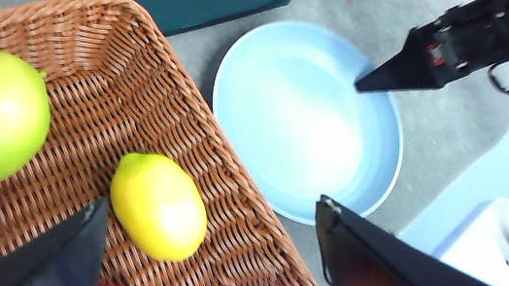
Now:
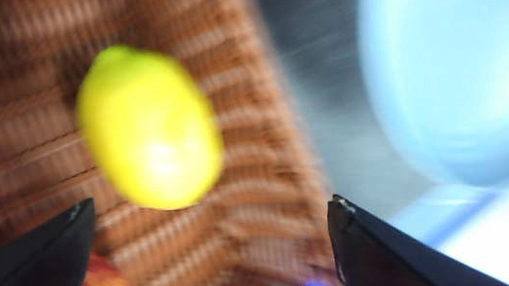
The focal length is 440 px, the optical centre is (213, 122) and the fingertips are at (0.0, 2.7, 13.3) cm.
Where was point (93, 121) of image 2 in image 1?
[122, 197]
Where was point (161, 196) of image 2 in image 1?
[174, 244]
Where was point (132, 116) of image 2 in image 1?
[148, 190]
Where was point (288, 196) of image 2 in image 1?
[266, 241]
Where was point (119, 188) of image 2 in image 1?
[143, 243]
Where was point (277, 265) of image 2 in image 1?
out of view
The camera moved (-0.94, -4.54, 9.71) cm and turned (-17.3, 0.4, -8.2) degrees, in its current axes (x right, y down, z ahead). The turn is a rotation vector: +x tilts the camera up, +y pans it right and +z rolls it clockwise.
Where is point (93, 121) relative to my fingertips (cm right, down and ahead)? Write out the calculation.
Same point in image 1: (122, 197)
Lens distortion: small
Without the rotation = (122, 197) rotated by (17.3, -0.4, 8.2) degrees = (119, 50)
Shift in y = 50 - 121 = -71 px
Pixels from centre = 50 - 122 = -72 px
Depth = (focal length * move down - pixels from centre * move ahead) / shift = (440 * (-4.54) - (-72) * 9.71) / (-71) = (-1997.6 - (-699.12)) / (-71) = -1298.48 / (-71) = 18.3 cm
Right of the camera = (x - centre x) * depth / focal length = (93 - 213) * 18.3 / 440 = -5.0 cm
Down from the camera = (y - centre y) * depth / focal length = (121 - 122) * 18.3 / 440 = 0.0 cm
Offset = (right, down, depth) - fingertips = (-5.0, 0.0, 18.3) - (0.0, 2.7, 13.3) = (-5.0, -2.7, 5.0) cm
Between the fingers? no
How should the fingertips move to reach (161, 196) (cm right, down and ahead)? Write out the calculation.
Same point in image 1: (174, 244)
Lens distortion: small
Without the rotation = (174, 244) rotated by (17.3, -0.4, 8.2) degrees = (165, 102)
Shift in y = 102 - 196 = -94 px
Pixels from centre = 102 - 122 = -20 px
Depth = (focal length * move down - pixels from centre * move ahead) / shift = (440 * (-4.54) - (-20) * 9.71) / (-94) = (-1997.6 - (-194.2)) / (-94) = -1803.4 / (-94) = 19.2 cm
Right of the camera = (x - centre x) * depth / focal length = (161 - 213) * 19.2 / 440 = -2.3 cm
Down from the camera = (y - centre y) * depth / focal length = (196 - 122) * 19.2 / 440 = 3.2 cm
Offset = (right, down, depth) - fingertips = (-2.3, 3.2, 19.2) - (0.0, 2.7, 13.3) = (-2.3, 0.5, 5.9) cm
Between the fingers? no
